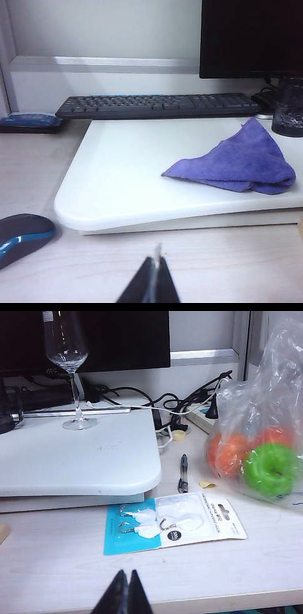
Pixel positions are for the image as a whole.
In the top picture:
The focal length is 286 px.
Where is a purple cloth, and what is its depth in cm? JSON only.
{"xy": [239, 161], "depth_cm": 38.3}
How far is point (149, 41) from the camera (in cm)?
71.7
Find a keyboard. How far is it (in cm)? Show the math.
Position in the image: (157, 105)
Endpoints: (58, 108), (259, 104)
Apparent span = √((259 - 58)² + (108 - 104)²) = 201 px
Real span ≈ 43.4 cm
Distance = focal length × real span / apparent span = 286 × 43.4 / 201 = 61.8 cm
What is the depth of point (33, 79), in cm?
68.8
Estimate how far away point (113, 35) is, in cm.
70.0
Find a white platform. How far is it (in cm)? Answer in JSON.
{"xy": [122, 182], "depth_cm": 38.1}
